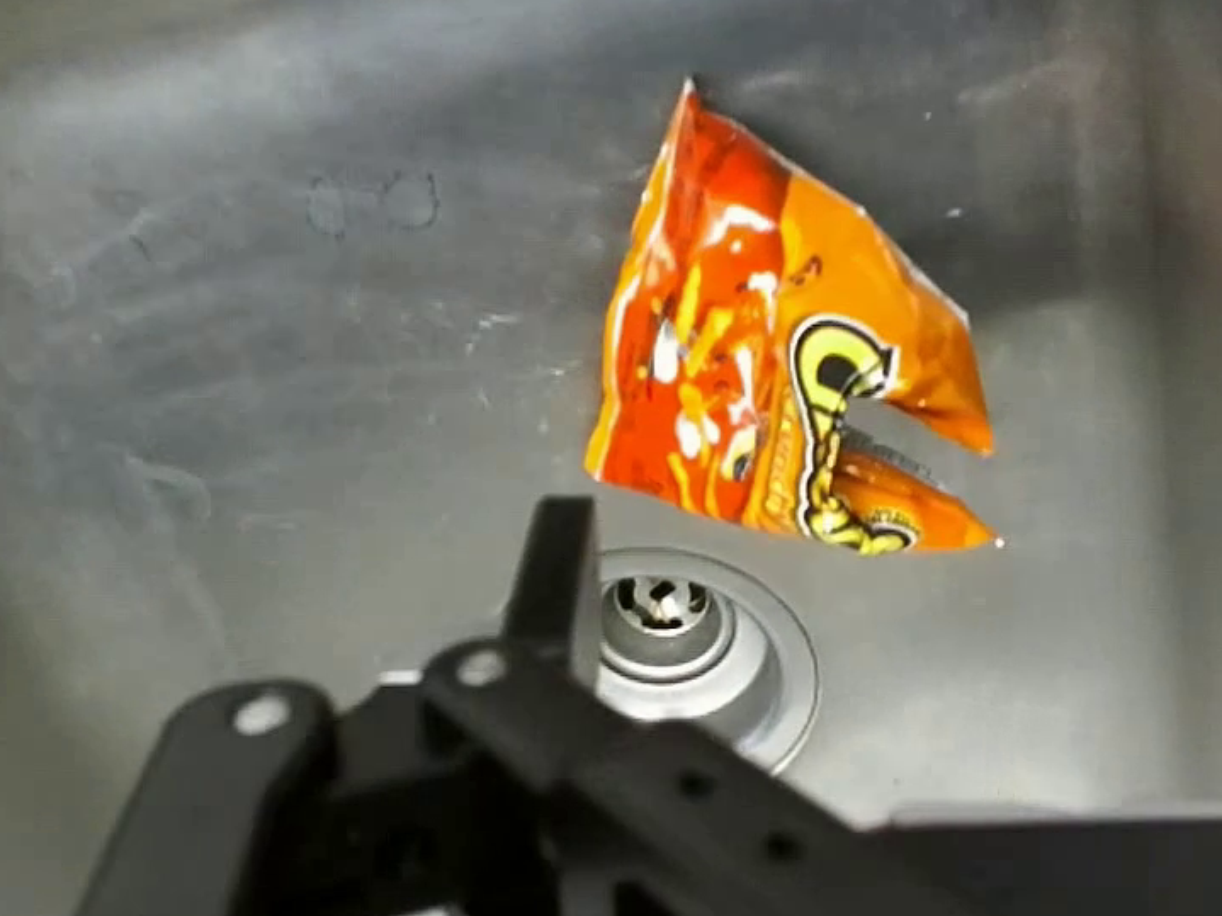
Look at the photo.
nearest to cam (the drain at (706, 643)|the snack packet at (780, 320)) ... the snack packet
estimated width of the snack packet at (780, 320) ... 91 mm
